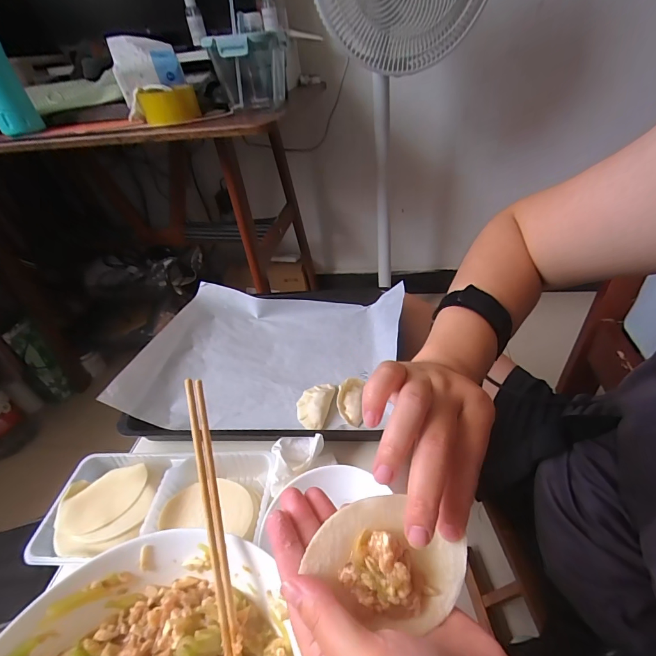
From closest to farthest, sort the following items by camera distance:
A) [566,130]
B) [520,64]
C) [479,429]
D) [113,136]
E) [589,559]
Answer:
1. [479,429]
2. [589,559]
3. [113,136]
4. [520,64]
5. [566,130]

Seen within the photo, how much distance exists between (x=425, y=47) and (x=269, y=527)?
0.916 metres

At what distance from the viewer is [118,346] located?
4.608 ft

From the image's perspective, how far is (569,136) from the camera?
131.6 cm

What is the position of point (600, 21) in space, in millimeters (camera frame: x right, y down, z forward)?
(676, -755, 932)

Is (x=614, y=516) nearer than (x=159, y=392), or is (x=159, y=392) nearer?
(x=614, y=516)

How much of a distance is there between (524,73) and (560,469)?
1.108m

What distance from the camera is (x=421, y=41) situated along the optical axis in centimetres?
75.4

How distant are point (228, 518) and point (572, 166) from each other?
1.717 meters

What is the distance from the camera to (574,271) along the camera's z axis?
0.302 m

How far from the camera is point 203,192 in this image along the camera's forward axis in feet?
4.738

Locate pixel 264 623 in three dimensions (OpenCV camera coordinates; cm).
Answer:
(-4.4, 20.3, 24.0)

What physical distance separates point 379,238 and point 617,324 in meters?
0.843

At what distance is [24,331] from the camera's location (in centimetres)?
116.9

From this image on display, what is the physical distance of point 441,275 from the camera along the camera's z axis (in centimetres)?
150.6

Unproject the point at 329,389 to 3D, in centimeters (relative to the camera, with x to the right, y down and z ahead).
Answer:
(0.3, 7.7, 44.5)

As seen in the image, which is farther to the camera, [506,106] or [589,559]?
[506,106]

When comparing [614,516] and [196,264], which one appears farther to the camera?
[196,264]

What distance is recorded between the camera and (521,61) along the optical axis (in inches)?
38.80

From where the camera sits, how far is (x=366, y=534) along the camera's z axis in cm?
19.0

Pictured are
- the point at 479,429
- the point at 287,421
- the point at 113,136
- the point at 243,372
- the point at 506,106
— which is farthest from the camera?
the point at 506,106

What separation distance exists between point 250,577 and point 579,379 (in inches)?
39.83

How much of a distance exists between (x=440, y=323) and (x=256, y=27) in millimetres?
913
